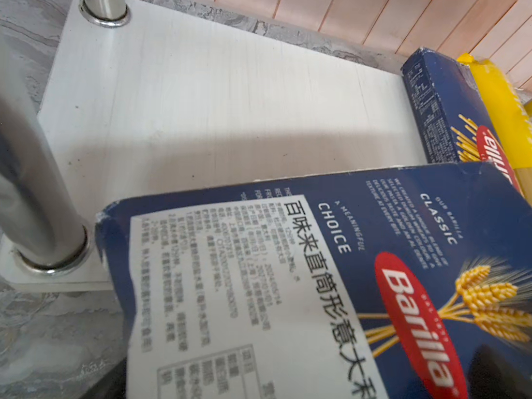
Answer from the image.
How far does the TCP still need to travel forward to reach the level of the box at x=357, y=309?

Roughly 1.1 centimeters

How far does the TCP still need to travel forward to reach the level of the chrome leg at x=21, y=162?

Roughly 1.8 centimeters

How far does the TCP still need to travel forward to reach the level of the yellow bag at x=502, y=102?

Roughly 28.3 centimeters

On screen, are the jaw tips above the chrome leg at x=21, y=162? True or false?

False

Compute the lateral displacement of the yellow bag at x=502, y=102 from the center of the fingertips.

20.5 centimeters to the right

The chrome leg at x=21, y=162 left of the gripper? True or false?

True

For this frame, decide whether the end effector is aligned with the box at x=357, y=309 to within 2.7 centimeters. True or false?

True

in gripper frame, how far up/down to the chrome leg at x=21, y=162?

5.2 centimeters up

